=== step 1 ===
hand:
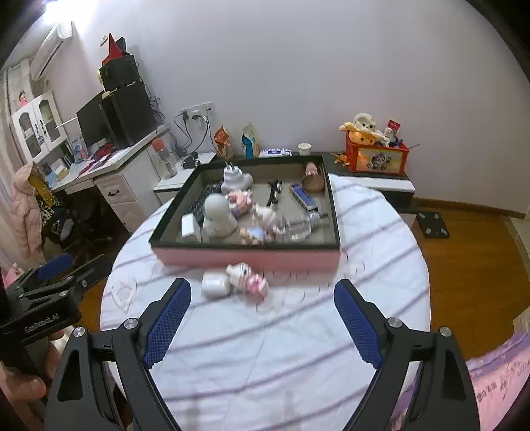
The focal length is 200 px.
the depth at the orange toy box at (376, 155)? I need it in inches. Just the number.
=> 34.0
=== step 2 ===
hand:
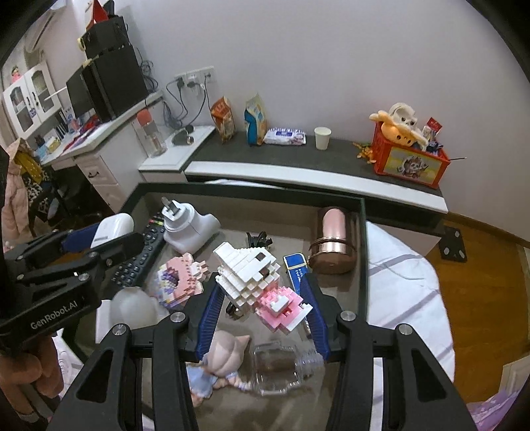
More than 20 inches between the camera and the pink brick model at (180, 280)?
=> nope
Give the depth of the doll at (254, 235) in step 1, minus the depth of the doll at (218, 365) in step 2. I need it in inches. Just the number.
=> 6.5
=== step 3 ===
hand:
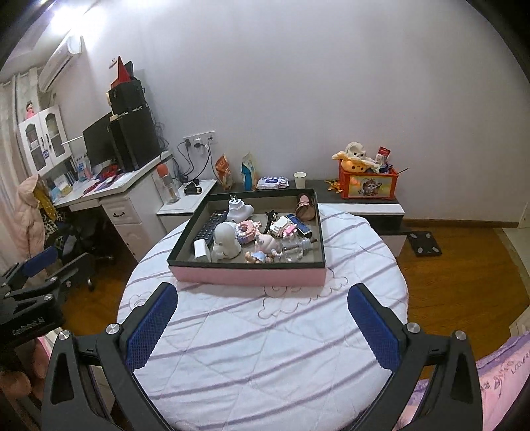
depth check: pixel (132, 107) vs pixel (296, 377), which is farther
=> pixel (132, 107)
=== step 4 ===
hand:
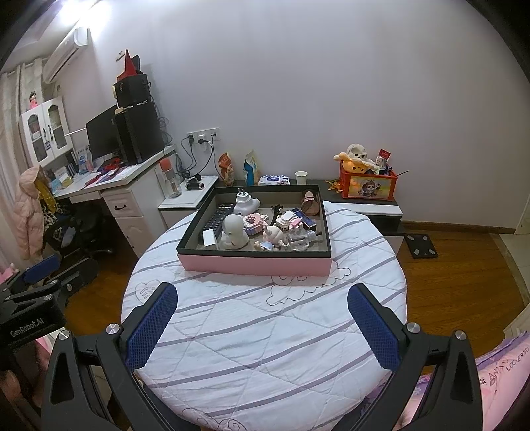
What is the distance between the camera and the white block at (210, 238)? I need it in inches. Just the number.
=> 15.7
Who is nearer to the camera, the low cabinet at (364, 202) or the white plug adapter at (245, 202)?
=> white plug adapter
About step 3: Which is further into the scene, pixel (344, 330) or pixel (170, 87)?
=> pixel (170, 87)
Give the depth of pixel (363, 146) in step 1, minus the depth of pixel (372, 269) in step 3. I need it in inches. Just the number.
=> 20.6
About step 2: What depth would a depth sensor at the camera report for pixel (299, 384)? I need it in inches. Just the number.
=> 5.3
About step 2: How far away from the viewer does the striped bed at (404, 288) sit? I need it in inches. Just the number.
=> 6.7
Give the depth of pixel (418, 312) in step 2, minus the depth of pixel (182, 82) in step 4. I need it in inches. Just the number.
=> -34.3
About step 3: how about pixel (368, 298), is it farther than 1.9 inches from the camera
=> yep
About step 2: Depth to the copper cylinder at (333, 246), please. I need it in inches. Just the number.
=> 6.6
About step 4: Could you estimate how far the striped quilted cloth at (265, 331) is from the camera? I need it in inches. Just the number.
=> 10.9
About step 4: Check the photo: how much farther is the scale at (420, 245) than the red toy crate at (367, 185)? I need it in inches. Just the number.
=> 7.4
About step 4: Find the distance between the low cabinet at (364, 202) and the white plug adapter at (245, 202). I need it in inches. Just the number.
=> 33.1
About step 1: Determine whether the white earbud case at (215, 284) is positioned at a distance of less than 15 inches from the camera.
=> yep
